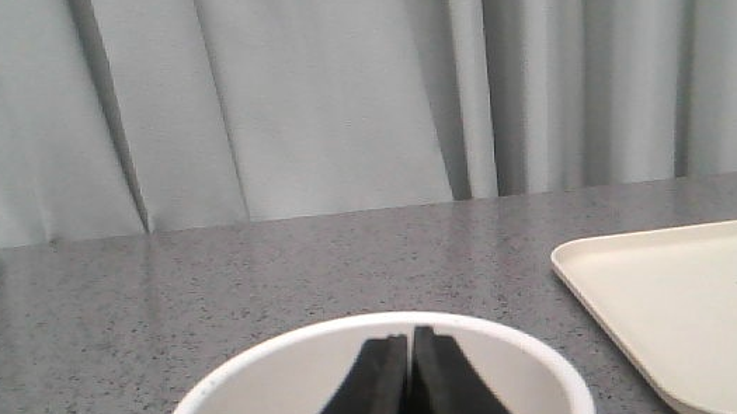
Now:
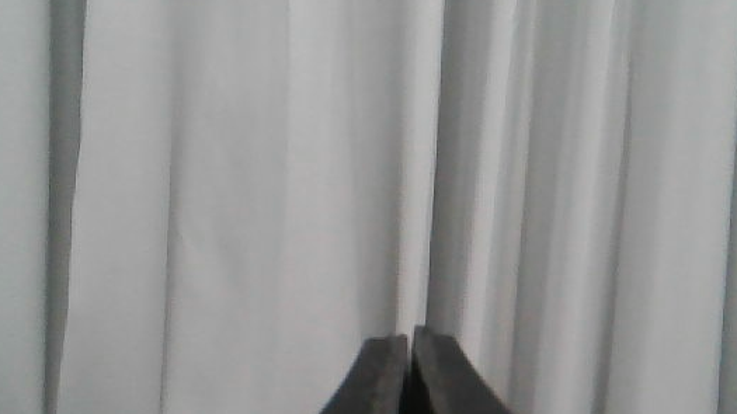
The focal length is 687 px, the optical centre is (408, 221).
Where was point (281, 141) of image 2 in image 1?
out of view
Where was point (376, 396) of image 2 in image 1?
on the gripper
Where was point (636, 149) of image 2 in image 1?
out of view
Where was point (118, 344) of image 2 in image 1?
[170, 88]
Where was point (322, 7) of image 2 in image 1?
out of view
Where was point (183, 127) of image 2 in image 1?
out of view
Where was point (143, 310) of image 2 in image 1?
[183, 48]
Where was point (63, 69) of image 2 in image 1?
out of view
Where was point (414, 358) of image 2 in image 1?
on the gripper
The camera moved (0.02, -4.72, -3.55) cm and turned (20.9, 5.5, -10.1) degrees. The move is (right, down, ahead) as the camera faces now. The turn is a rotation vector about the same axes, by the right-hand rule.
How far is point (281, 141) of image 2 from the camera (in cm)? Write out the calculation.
Match in image 1: out of view, so can't triangulate
Depth ≈ 64.5 cm
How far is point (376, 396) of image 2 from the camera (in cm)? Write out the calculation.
Match in image 1: it moves with the camera, so can't triangulate
Depth ≈ 9.7 cm
